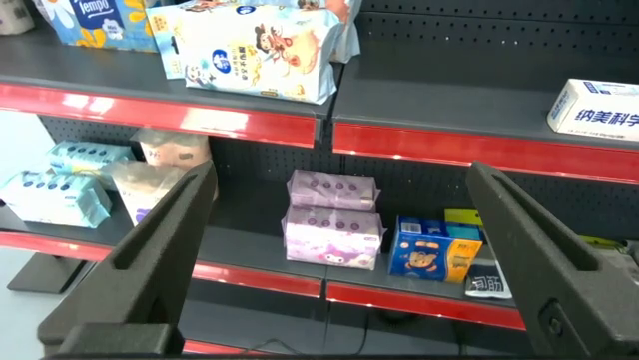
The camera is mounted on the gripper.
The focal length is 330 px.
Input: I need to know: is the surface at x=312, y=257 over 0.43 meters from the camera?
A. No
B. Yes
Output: B.
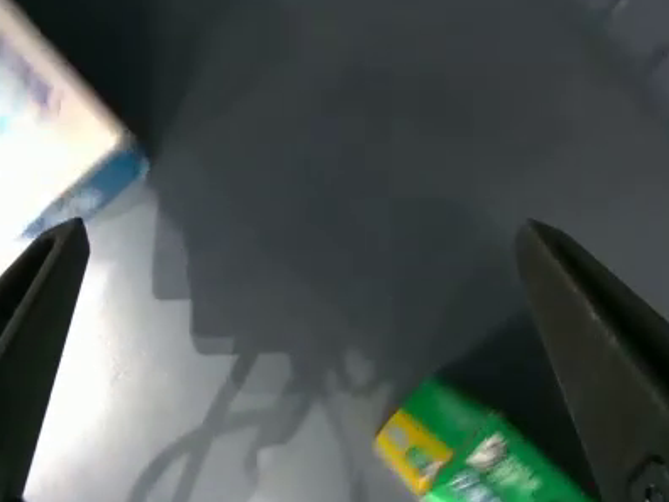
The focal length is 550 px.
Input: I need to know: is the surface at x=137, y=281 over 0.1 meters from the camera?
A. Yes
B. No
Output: A.
